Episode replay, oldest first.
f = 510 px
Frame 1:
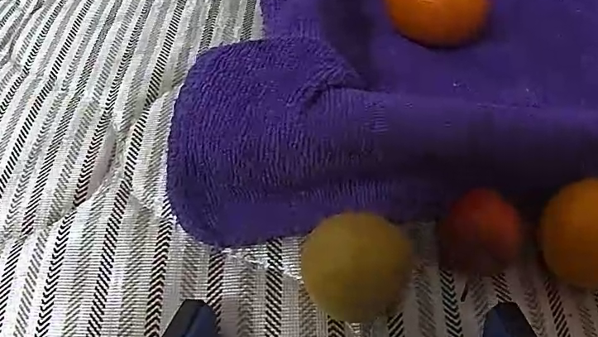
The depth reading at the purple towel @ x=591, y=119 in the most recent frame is 5.1 inches.
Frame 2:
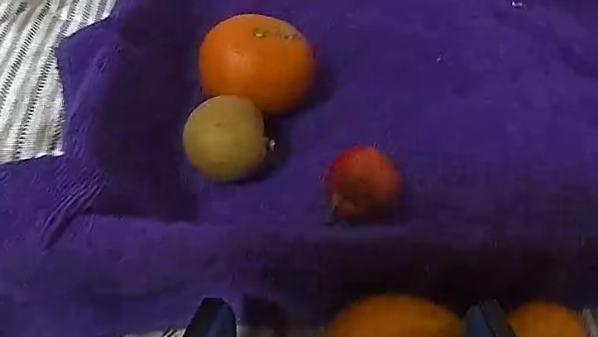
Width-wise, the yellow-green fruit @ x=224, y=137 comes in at 1.0 inches.
